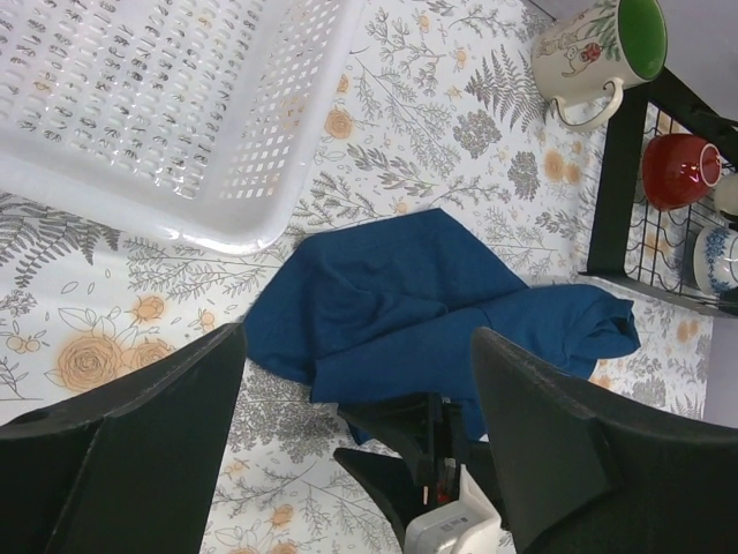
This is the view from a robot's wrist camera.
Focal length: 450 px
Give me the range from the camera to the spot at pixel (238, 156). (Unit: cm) 35.5 cm
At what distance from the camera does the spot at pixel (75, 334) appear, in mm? 325 mm
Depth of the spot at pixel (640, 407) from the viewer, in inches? 3.3 in
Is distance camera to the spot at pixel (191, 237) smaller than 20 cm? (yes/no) No
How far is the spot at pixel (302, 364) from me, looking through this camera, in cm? 40.9 cm
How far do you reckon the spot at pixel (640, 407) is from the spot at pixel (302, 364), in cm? 34.6 cm
